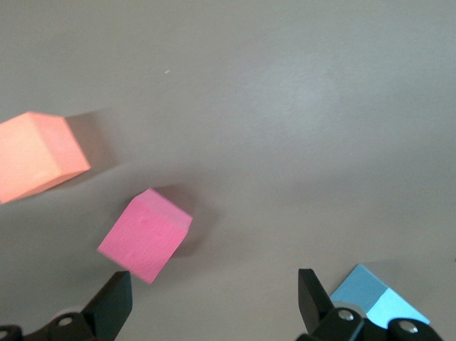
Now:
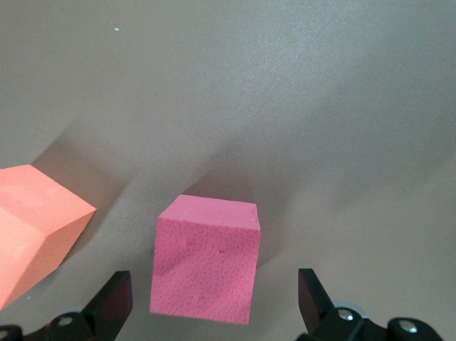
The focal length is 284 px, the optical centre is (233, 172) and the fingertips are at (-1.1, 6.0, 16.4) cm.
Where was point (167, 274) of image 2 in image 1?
[120, 232]
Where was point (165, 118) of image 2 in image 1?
[165, 138]
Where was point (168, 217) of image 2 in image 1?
[139, 200]
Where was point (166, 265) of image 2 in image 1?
[123, 227]
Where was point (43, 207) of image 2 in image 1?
[64, 154]
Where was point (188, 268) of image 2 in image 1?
[135, 234]
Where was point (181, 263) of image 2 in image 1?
[132, 230]
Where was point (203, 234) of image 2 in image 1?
[154, 220]
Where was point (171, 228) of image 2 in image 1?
[138, 208]
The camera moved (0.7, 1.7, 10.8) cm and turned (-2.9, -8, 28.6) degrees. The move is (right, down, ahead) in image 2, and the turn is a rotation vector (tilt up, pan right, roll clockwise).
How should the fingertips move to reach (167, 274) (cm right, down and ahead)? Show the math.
Match in image 1: (120, 232)
Lens distortion: small
Corrected for the turn = (120, 232) rotated by (2.9, 8, -28.6) degrees = (200, 251)
Disparity in x = 200 - 167 = 33 px
Pixels from centre = 200 - 233 = -33 px
Depth = (focal length * move right - pixels from centre * move ahead) / disparity = (284 * 0.7 - (-33) * 10.8) / 33 = (198.8 - (-356.4)) / 33 = 555.2 / 33 = 16.8 cm
Right of the camera = (x - centre x) * depth / focal length = (167 - 233) * 16.8 / 284 = -3.9 cm
Down from the camera = (y - centre y) * depth / focal length = (274 - 172) * 16.8 / 284 = 6.0 cm
From the fingertips = (right, down, depth) - fingertips = (-3.9, 6.0, 16.8) - (-1.1, 6.0, 16.4) = (-2.8, 0.0, 0.4) cm
Between the fingers? maybe
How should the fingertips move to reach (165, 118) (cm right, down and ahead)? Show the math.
Match in image 1: (165, 138)
Lens distortion: small
Corrected for the turn = (165, 138) rotated by (2.9, 8, -28.6) degrees = (193, 151)
Disparity in y = 151 - 118 = 33 px
Pixels from centre = 151 - 172 = -21 px
Depth = (focal length * move down - pixels from centre * move ahead) / disparity = (284 * 1.7 - (-21) * 10.8) / 33 = (482.8 - (-226.8)) / 33 = 709.6 / 33 = 21.5 cm
Right of the camera = (x - centre x) * depth / focal length = (165 - 233) * 21.5 / 284 = -5.1 cm
Down from the camera = (y - centre y) * depth / focal length = (118 - 172) * 21.5 / 284 = -4.1 cm
From the fingertips = (right, down, depth) - fingertips = (-5.1, -4.1, 21.5) - (-1.1, 6.0, 16.4) = (-4.0, -10.1, 5.1) cm
Between the fingers? no
